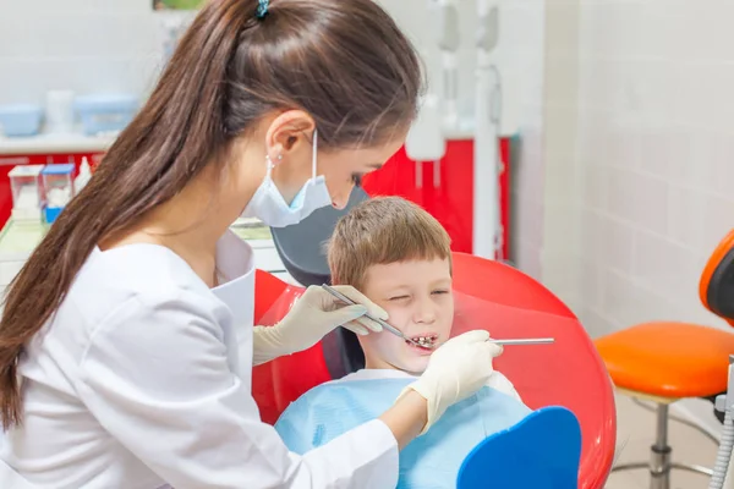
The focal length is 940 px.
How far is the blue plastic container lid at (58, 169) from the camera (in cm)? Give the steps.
Endpoints: (42, 169), (74, 168)
True span ≈ 9.1 cm
Apparent span = sqrt((74 - 42)^2 + (169 - 168)^2) = 32 px
Distance from the camera = focal length * true span / apparent span = 940 * 9.1 / 32 = 267.3 cm
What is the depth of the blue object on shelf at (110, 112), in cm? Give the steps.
Endpoints: (74, 113), (139, 105)
True span ≈ 26.8 cm
Apparent span = sqrt((139 - 74)^2 + (113 - 105)^2) = 65 px
Distance from the camera = focal length * true span / apparent span = 940 * 26.8 / 65 = 387.6 cm
